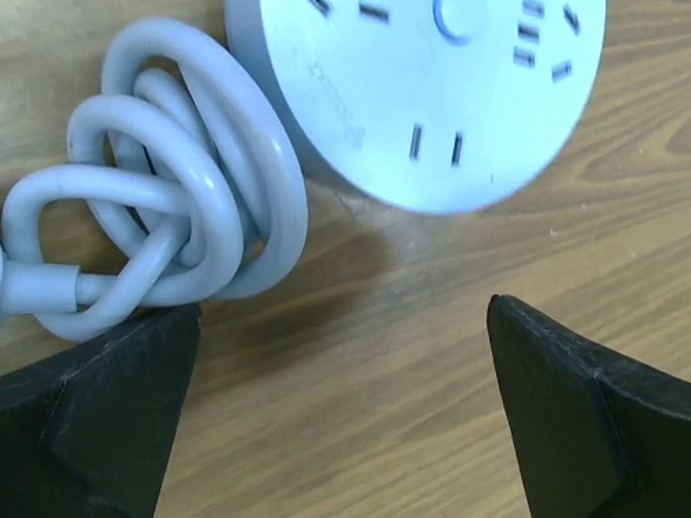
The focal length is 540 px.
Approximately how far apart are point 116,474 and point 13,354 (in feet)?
0.187

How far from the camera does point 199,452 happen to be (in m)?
0.168

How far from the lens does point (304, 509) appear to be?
0.189 m

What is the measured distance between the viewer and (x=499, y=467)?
0.727 ft

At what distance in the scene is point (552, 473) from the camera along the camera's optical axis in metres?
0.102

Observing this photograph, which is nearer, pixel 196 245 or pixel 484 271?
pixel 196 245

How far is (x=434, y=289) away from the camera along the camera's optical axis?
0.185 meters

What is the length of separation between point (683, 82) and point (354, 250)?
14.9cm

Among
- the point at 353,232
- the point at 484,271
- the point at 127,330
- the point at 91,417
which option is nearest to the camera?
the point at 91,417

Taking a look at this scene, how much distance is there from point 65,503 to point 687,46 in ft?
0.789

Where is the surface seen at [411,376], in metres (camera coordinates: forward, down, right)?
(0.191, 0.041, 0.023)

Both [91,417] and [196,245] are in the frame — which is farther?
[196,245]

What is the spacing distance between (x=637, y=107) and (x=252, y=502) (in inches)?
7.78

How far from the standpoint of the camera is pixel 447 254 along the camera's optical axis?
183mm

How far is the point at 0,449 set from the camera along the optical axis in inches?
2.85

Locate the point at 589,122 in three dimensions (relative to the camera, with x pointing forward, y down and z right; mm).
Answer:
(191, -50, 88)

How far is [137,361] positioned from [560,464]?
8.6 centimetres

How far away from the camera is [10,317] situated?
0.137 meters

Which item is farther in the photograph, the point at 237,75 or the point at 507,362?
the point at 507,362

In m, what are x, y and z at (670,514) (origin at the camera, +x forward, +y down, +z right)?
(0.064, 0.031, 0.039)

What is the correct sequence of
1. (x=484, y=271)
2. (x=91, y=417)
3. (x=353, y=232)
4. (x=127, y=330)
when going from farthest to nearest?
(x=484, y=271), (x=353, y=232), (x=127, y=330), (x=91, y=417)

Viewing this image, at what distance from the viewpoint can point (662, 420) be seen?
0.064 meters
